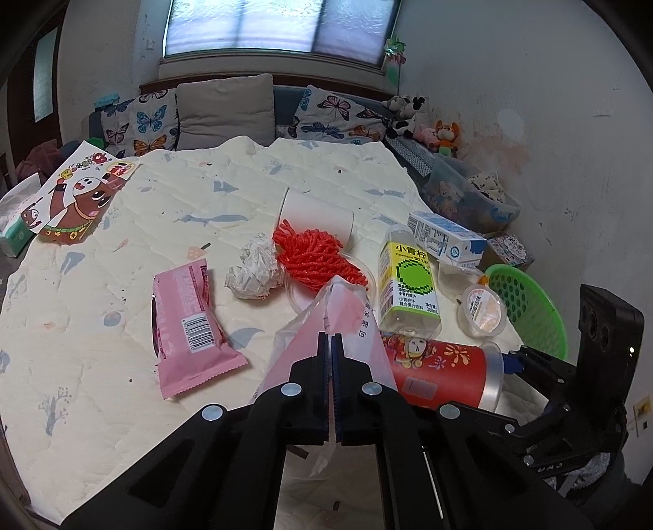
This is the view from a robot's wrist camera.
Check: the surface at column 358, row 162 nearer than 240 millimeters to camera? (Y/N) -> N
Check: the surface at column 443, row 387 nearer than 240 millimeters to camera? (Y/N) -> Y
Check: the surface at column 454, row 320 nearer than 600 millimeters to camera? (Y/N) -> Y
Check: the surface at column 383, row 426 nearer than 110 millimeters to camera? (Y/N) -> Y
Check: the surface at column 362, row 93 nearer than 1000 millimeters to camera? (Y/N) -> N
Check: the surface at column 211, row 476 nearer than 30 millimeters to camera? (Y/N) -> N
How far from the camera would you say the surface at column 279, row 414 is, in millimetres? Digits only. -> 66
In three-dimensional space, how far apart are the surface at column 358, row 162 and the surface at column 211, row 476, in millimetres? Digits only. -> 579
